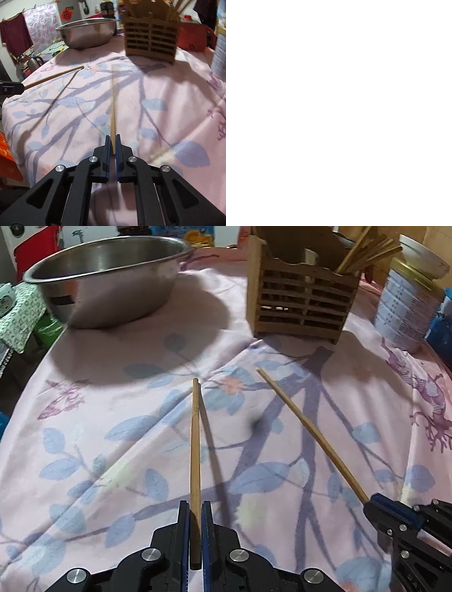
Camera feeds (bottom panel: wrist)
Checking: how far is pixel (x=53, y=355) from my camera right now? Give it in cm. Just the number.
27.9

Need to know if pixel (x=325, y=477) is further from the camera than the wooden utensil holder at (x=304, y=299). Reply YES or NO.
NO.

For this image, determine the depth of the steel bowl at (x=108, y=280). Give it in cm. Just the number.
23.9

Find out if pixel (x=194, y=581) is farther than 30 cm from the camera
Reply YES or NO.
NO.

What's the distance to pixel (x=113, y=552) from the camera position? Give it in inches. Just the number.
5.7

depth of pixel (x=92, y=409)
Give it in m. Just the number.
0.231

